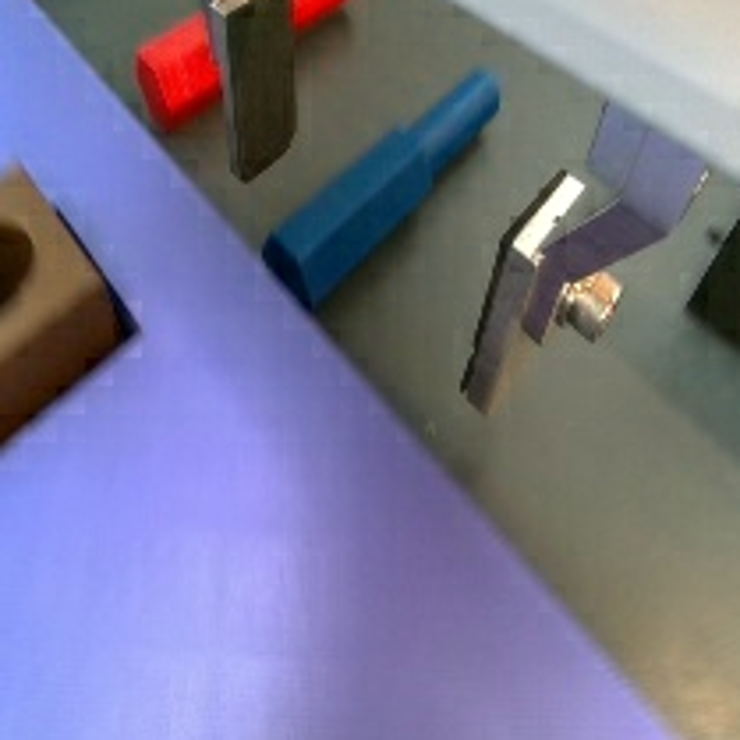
is point (370, 168) behind the board @ (203, 543) depth-wise
Yep.

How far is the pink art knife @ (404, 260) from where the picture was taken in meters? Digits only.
Not in this picture.

